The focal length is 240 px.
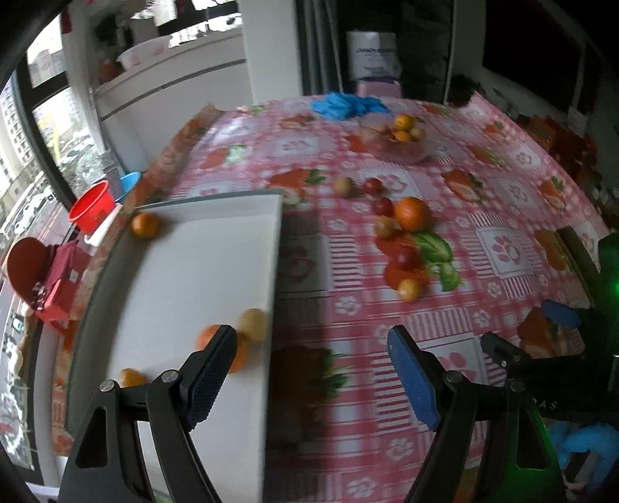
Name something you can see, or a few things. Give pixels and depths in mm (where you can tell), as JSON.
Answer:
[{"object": "white tray", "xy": [201, 279], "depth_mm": 220}, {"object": "red box", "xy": [57, 286]}, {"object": "yellowish fruit", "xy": [252, 324], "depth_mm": 168}, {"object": "red cup", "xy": [93, 207]}]

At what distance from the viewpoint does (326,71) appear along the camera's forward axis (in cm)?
94.1

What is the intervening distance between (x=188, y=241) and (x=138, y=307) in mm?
97

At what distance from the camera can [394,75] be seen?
1.00 metres

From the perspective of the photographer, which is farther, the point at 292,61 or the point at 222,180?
the point at 292,61

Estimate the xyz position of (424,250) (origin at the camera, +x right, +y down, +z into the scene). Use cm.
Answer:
(11.6, -1.5, 22.8)

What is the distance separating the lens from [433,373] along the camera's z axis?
74 mm

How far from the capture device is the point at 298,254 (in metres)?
0.23

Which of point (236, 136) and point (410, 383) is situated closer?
point (410, 383)

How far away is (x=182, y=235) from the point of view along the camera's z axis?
10.18 inches

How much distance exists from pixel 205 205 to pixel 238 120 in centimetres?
36.7

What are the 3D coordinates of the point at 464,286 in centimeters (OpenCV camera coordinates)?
(14.9, 2.1, 20.0)

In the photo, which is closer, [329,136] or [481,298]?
[481,298]

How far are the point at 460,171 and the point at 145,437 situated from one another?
0.52m

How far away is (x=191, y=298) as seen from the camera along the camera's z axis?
0.21 meters

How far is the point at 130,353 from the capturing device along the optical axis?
0.563 feet

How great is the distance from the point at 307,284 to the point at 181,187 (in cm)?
27.6

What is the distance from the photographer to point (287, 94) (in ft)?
3.49
